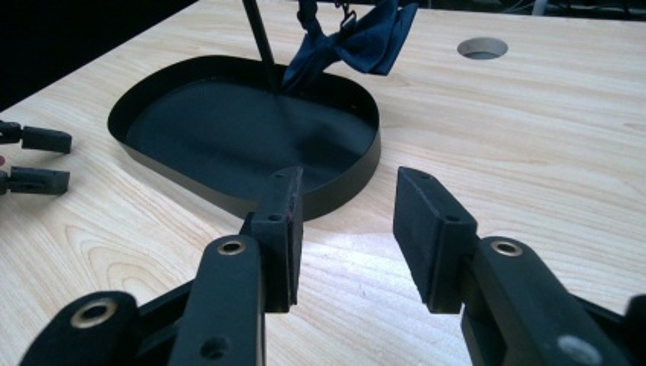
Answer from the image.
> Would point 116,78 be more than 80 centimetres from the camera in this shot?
no
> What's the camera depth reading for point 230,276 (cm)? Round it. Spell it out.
six centimetres
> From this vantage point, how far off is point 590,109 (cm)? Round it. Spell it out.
twenty-six centimetres
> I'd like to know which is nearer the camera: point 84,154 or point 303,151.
point 303,151
